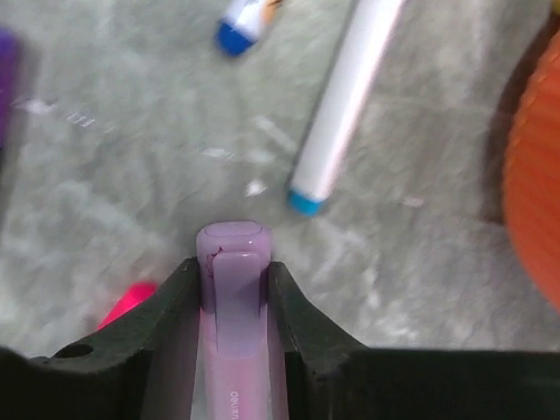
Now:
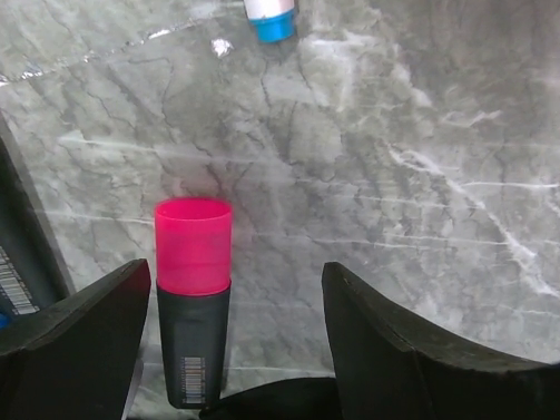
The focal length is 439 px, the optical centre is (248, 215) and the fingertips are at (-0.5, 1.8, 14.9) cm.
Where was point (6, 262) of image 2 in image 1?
out of view
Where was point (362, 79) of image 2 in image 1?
[341, 267]
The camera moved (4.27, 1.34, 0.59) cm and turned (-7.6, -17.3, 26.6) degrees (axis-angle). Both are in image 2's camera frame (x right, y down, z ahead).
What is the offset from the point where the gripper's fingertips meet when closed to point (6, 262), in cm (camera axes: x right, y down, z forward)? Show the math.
Match in image 1: out of view, so can't triangulate
Estimated depth ~ 15.0 cm
Right of the camera = (x - centre x) * depth / focal length = (6 - 248) * 15.0 / 439 = -8.3 cm
Down from the camera = (y - centre y) * depth / focal length = (262 - 215) * 15.0 / 439 = 1.6 cm
Offset = (right, down, depth) - fingertips = (-8.3, 1.6, 15.0) - (-0.5, 1.8, 14.9) = (-7.8, -0.2, 0.1) cm
Between the fingers? no
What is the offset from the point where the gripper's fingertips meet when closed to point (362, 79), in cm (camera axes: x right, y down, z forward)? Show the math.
Match in image 1: (341, 267)
Lens distortion: small
Without the rotation = (341, 267) rotated by (7.6, 17.3, -26.6) degrees = (491, 127)
Shift in x = 491 - 362 = 129 px
Pixels from centre = 491 - 248 = 243 px
Depth = (focal length * move right - pixels from centre * move ahead) / shift = (439 * 4.27 - 243 * 0.59) / 129 = (1874.53 - 143.37) / 129 = 1731.16 / 129 = 13.4 cm
Right of the camera = (x - centre x) * depth / focal length = (362 - 248) * 13.4 / 439 = 3.5 cm
Down from the camera = (y - centre y) * depth / focal length = (79 - 215) * 13.4 / 439 = -4.2 cm
Offset = (right, down, depth) - fingertips = (3.5, -4.2, 13.4) - (-0.5, 1.8, 14.9) = (4.0, -6.0, -1.5) cm
Between the fingers? no
